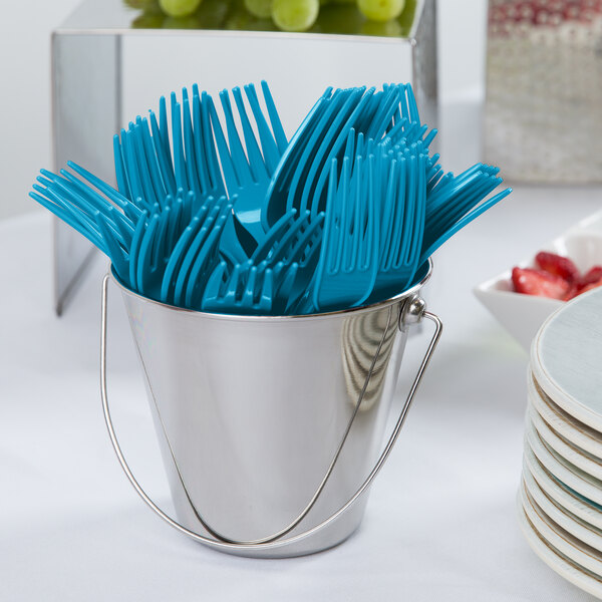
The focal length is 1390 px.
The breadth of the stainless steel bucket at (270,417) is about 5 inches.
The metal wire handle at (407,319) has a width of 5 inches.
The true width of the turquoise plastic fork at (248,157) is 1 inch.
